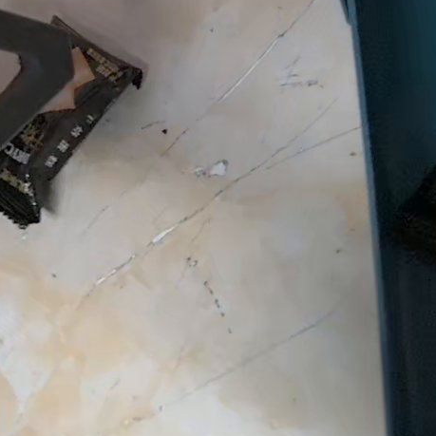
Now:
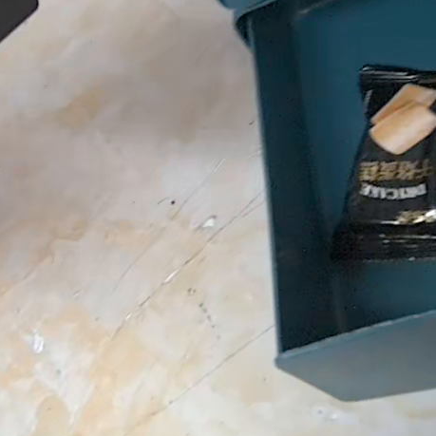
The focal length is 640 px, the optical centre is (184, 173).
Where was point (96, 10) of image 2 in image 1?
out of view
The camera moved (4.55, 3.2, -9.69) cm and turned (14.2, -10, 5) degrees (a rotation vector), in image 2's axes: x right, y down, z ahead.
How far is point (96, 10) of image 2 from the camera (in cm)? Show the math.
In image 1: out of view, so can't triangulate
Estimated depth ≈ 47.9 cm
